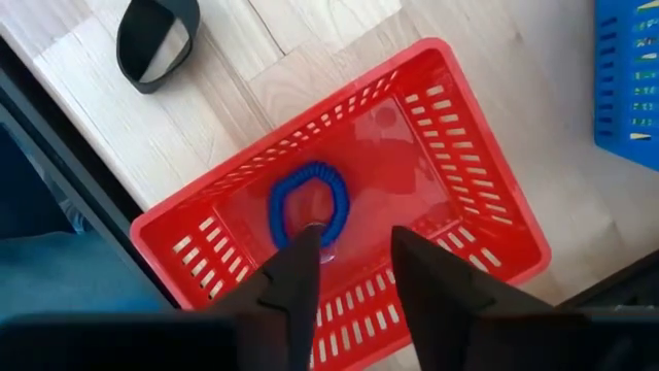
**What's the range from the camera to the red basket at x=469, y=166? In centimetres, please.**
16.1cm

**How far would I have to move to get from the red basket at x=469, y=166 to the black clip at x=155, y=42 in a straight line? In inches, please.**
6.8in

